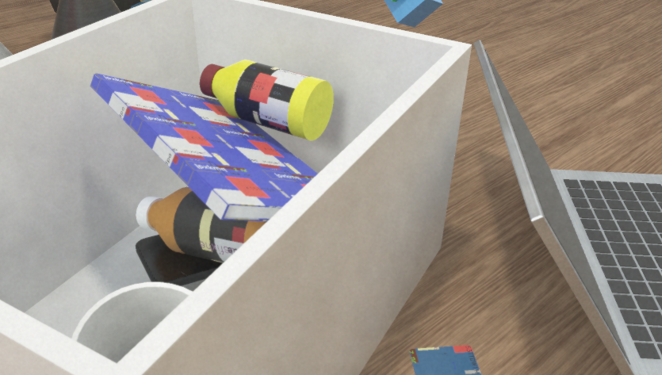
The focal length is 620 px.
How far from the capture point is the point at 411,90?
0.443m

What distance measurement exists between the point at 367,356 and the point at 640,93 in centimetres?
68.3

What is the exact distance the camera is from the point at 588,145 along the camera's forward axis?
818mm

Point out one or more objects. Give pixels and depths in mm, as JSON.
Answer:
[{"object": "book", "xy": [209, 148], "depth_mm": 463}, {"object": "bottle", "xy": [271, 97], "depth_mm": 526}]

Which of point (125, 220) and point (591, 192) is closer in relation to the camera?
point (125, 220)

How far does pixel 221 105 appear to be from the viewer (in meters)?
0.589

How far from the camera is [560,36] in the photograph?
44.80 inches

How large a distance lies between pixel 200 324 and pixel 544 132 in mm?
687

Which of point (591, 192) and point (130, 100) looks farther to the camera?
point (591, 192)

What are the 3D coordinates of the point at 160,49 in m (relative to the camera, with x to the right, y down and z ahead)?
(-0.167, -0.135, 0.608)

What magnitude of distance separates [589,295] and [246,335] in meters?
0.272

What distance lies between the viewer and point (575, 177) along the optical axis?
0.733 meters

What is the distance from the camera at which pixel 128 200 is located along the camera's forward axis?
0.630 metres

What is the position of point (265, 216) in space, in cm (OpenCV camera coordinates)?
(-4.4, 1.9, 41.8)

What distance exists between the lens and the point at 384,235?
17.98 inches

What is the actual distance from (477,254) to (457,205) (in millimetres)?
83

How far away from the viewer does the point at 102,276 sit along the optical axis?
0.594m

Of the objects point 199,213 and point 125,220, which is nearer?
point 199,213
